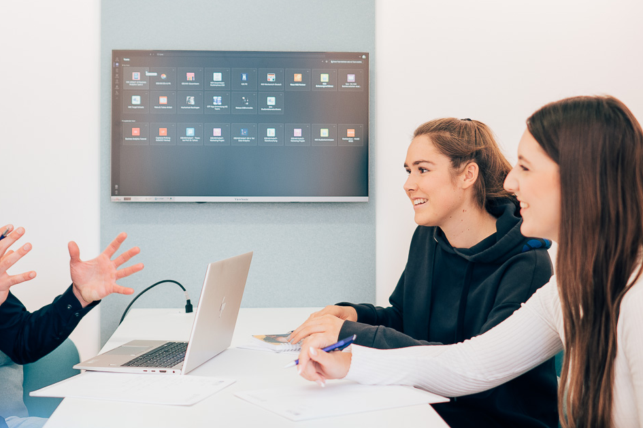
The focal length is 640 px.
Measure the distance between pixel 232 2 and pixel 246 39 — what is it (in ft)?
0.57

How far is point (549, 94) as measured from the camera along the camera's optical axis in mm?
2930

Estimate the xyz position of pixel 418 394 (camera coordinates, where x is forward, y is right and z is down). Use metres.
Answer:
(1.39, 0.21, 0.38)

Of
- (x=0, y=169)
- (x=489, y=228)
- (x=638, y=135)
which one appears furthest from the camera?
(x=0, y=169)

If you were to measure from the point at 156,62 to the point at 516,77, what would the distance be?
1.61 meters

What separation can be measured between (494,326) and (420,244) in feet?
2.16

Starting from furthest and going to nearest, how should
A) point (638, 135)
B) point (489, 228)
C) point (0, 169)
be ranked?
point (0, 169), point (489, 228), point (638, 135)

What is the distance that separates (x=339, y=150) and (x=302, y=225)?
0.37 m

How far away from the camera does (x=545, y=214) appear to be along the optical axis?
136cm

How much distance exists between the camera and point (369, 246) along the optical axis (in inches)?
113

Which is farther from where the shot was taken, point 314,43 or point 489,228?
point 314,43

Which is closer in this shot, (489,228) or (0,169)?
(489,228)

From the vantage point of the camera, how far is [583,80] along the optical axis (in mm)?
2930

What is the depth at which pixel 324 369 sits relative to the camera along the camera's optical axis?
1437mm

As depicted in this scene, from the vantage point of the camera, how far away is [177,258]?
281 cm

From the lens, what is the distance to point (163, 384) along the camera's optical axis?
57.1 inches

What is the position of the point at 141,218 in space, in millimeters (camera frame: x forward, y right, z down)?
(2793, -792, 15)

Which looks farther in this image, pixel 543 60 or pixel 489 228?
pixel 543 60

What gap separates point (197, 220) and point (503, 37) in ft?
5.30

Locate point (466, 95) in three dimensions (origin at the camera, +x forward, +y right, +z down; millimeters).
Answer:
(2899, 657, -541)

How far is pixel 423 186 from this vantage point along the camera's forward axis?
2146 mm

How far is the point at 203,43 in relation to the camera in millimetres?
2782

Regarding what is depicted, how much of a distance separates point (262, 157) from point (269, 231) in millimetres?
334
